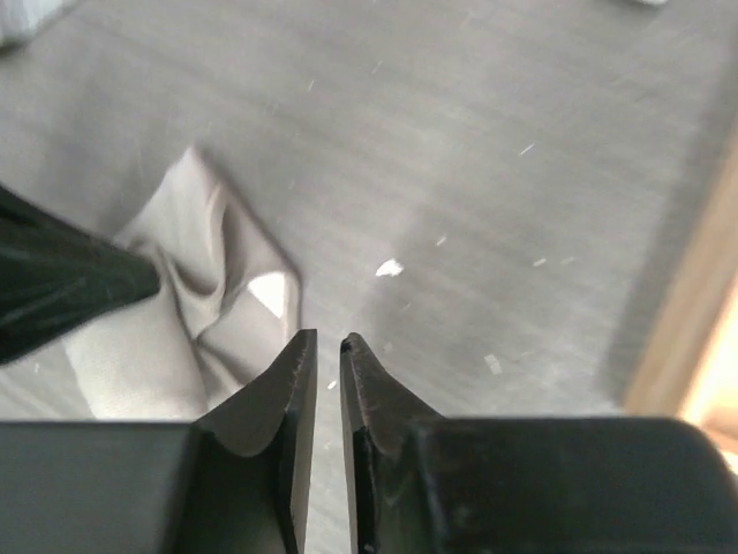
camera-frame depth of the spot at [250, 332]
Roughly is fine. roughly 10 inches
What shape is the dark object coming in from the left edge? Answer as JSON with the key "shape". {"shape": "tapered"}
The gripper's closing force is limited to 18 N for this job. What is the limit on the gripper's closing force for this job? 18 N
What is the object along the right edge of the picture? It is the edge of something light brown that looks like a wooden box or frame.
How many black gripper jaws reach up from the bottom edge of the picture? Two
